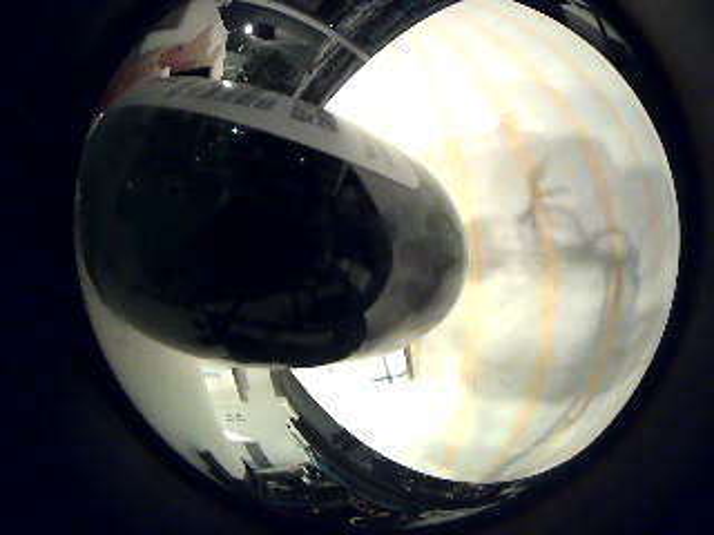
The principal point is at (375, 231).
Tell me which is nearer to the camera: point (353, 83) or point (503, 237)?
point (503, 237)

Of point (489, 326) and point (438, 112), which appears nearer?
point (489, 326)

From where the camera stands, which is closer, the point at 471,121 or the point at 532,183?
the point at 532,183

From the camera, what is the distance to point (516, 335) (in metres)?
0.093

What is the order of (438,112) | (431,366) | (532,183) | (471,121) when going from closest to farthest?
(532,183) < (431,366) < (471,121) < (438,112)

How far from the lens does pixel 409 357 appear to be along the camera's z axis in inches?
5.99

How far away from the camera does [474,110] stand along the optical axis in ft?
0.514

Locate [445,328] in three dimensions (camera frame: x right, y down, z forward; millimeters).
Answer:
(61, 102, 137)

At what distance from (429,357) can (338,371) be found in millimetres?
187

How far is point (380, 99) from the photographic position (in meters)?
0.301

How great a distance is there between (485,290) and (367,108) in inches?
15.42

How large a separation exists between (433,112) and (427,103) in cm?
2.7

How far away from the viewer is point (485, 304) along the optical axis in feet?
0.391

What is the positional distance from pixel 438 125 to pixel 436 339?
0.798 ft

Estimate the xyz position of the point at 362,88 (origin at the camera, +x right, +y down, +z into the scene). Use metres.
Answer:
(-0.051, -0.365, 0.384)

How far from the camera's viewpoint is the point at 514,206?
119 mm

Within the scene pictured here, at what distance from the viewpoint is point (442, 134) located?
18.3cm

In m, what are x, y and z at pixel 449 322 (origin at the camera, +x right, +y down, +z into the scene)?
(0.064, 0.094, 0.136)

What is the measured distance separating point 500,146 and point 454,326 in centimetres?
17.7

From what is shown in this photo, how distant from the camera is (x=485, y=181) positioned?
0.141 m

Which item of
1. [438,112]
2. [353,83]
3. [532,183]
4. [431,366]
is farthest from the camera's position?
[353,83]

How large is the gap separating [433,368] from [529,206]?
177mm

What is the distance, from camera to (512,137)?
0.125 metres
